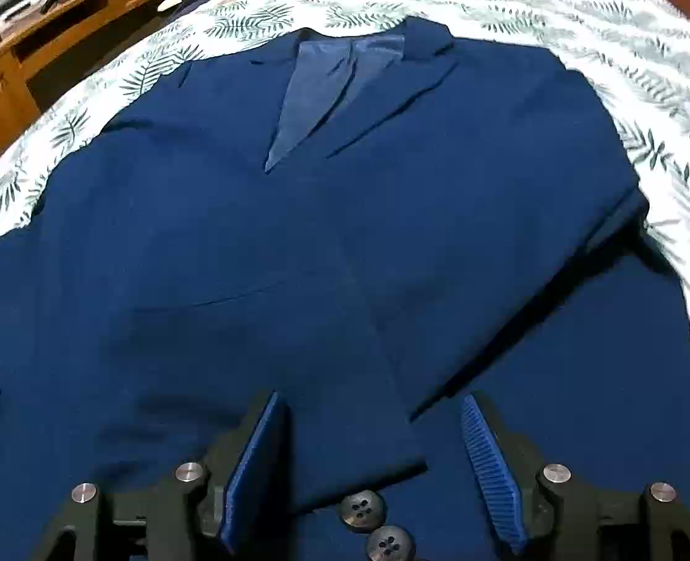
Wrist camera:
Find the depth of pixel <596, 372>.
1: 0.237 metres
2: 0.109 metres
2
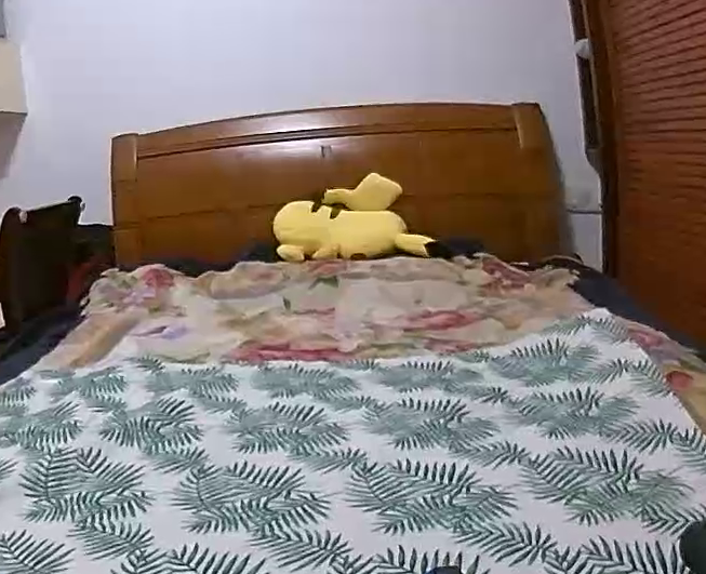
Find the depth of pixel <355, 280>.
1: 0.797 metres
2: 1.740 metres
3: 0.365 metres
2
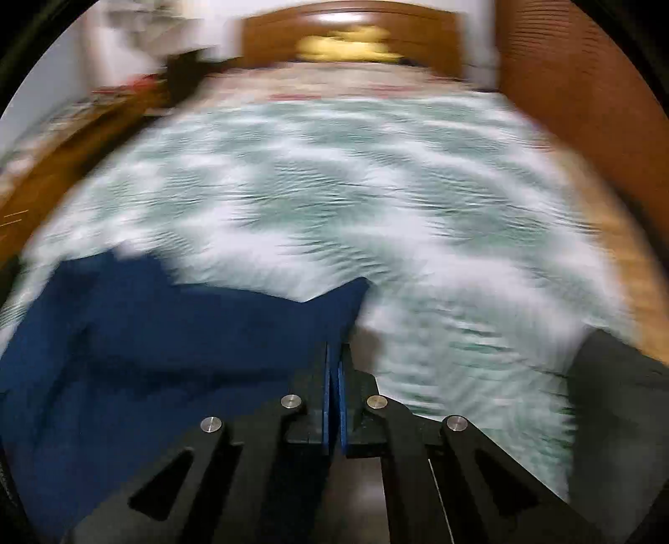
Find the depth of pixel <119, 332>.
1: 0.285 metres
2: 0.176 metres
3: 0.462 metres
2
